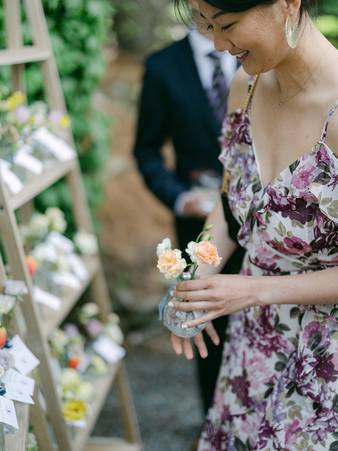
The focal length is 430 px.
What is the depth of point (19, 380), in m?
1.07
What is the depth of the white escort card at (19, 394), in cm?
101.9
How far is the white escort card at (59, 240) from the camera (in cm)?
179.5
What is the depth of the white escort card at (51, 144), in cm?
163.9
